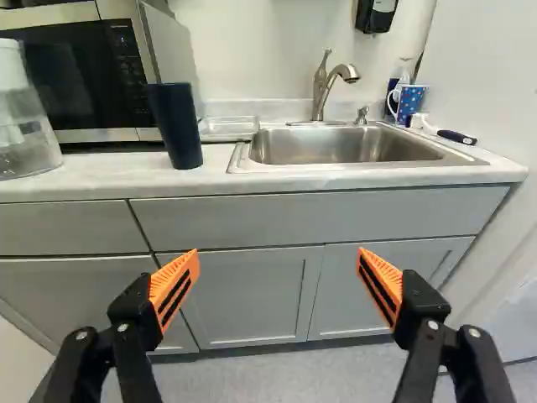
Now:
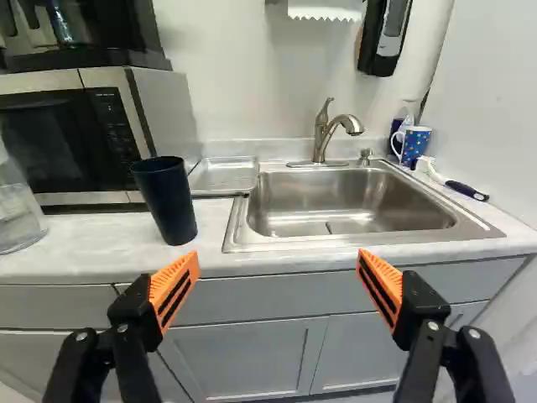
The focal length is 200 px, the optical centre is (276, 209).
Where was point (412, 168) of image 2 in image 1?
[407, 125]
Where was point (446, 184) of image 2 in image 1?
[438, 134]
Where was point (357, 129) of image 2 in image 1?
[353, 75]
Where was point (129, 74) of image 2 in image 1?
[141, 9]
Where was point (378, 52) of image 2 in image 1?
[375, 7]
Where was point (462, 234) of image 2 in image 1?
[450, 163]
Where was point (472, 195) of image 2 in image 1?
[461, 140]
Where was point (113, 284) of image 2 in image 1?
[128, 199]
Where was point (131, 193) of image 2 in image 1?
[140, 130]
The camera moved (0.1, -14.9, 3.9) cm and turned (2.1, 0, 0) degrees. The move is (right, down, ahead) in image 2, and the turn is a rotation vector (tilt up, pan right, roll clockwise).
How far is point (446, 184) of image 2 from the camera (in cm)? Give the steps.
Same point in image 1: (438, 134)
Lens distortion: small
With the camera's turn undone = (438, 134) rotated by (-2.1, 0, 0) degrees = (436, 142)
Shift in y = 142 − 184 = -42 px
Pixels from centre = 142 − 209 = -67 px
Depth = (focal length × move down − pixels from centre × move ahead) ÷ shift = (200 × (-14.9) − (-67) × 3.9) ÷ (-42) = (-2980 − (-261.3)) ÷ (-42) = -2718.7 ÷ (-42) = 64.7 cm
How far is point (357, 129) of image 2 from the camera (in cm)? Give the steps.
Same point in image 1: (353, 75)
Lens distortion: small
With the camera's turn undone = (353, 75) rotated by (-2.1, 0, 0) degrees = (351, 85)
Shift in y = 85 − 129 = -44 px
Pixels from centre = 85 − 209 = -124 px
Depth = (focal length × move down − pixels from centre × move ahead) ÷ shift = (200 × (-14.9) − (-124) × 3.9) ÷ (-44) = (-2980 − (-483.6)) ÷ (-44) = -2496.4 ÷ (-44) = 56.7 cm
